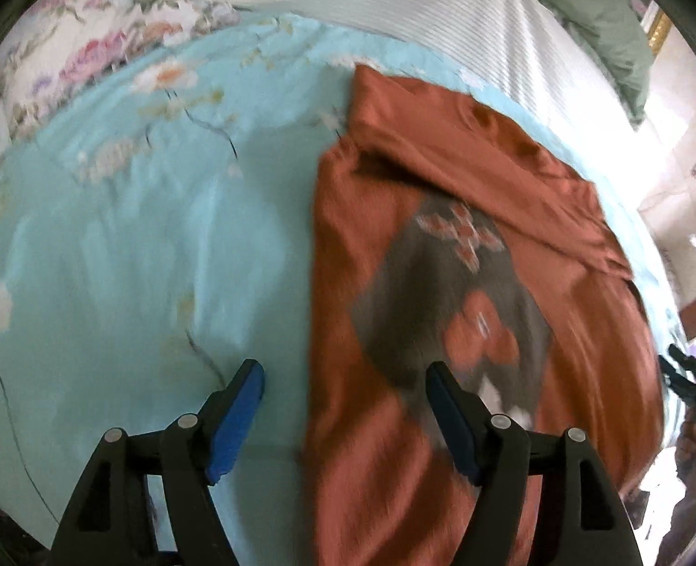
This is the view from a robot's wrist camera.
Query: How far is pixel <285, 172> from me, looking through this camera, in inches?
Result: 7.1 inches
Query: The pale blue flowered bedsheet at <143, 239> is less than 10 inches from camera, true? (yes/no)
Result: Yes
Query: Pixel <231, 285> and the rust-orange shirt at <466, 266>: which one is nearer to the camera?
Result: Pixel <231, 285>
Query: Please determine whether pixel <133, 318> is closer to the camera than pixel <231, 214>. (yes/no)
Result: Yes
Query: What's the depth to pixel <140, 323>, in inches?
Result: 4.2 inches
